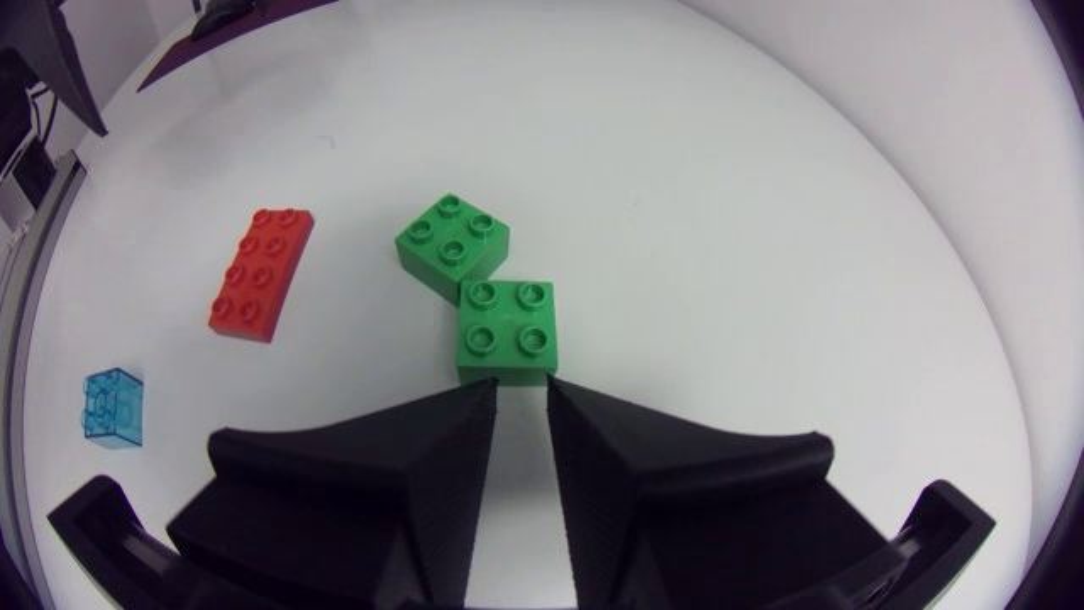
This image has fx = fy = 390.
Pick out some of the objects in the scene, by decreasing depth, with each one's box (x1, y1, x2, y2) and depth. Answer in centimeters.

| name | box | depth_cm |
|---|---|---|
| green toy brick | [396, 193, 510, 305] | 13.5 |
| red toy brick | [208, 208, 313, 342] | 12.3 |
| green toy brick | [457, 281, 557, 386] | 12.1 |

